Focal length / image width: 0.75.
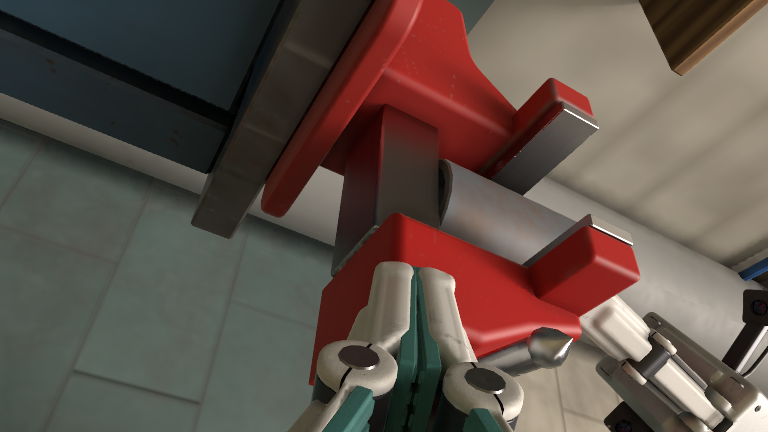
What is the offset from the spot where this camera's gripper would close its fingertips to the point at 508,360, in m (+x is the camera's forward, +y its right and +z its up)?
(0.009, 0.031, -0.013)

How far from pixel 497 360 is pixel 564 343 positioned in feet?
0.072

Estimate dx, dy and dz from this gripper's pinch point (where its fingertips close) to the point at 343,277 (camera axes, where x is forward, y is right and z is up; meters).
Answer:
(0.088, -0.025, 0.004)

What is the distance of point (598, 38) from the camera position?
1046 mm

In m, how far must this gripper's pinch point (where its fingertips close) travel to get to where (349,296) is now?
0.076

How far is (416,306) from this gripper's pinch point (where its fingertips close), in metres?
0.014

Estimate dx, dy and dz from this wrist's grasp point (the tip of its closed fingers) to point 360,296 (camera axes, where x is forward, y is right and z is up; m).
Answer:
(0.061, -0.017, -0.001)

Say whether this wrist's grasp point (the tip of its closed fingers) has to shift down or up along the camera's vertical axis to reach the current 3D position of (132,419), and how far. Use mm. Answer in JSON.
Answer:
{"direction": "down", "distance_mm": 274}

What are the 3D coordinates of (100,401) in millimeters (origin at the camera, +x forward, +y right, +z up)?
(862, -422, -276)

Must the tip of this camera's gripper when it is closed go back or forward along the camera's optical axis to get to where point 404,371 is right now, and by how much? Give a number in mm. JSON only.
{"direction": "back", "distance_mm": 44}

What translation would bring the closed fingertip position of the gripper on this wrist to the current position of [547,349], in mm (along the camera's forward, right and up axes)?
(1, 41, -8)

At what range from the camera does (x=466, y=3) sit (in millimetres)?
1009

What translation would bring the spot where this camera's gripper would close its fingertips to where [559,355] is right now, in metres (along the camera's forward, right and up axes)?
(0.001, 0.044, -0.010)

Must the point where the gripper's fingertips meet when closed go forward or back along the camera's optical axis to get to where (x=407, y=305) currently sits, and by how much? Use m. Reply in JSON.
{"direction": "back", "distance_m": 0.019}

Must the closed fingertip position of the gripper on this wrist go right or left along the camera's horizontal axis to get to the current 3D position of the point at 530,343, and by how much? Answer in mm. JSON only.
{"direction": "right", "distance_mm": 37}

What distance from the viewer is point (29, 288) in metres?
0.901

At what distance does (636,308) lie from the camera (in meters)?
1.297

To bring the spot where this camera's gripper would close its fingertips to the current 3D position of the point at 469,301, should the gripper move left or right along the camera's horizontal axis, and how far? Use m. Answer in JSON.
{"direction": "right", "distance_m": 0.025}
